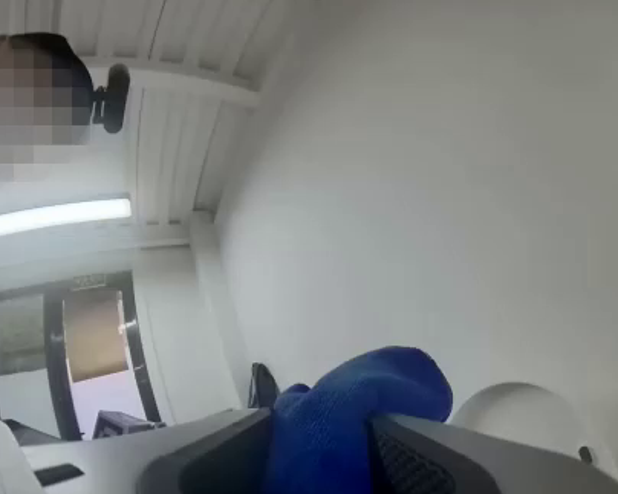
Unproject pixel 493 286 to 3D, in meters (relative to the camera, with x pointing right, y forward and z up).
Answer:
(0.408, 0.421, -0.075)

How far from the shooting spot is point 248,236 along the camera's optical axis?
4.826 feet

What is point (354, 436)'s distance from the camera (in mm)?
80

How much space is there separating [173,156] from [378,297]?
1.736m

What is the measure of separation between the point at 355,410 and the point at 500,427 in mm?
462

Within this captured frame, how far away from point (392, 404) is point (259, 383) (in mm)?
1513

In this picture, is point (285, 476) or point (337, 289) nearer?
point (285, 476)

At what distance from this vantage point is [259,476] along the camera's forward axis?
72 millimetres

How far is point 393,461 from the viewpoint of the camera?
2.46 inches

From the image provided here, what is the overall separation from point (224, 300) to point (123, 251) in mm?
1123

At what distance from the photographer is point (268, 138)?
1.293 metres

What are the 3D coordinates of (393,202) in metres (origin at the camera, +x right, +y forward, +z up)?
(0.244, 0.652, 0.134)

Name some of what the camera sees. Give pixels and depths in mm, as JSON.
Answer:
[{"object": "cloth", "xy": [340, 450], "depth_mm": 76}]

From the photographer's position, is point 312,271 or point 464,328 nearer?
point 464,328

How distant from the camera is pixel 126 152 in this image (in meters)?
1.363

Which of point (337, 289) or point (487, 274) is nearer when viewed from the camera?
point (487, 274)

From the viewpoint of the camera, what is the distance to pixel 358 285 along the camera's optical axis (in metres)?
0.751

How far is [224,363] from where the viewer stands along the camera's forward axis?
5.091ft
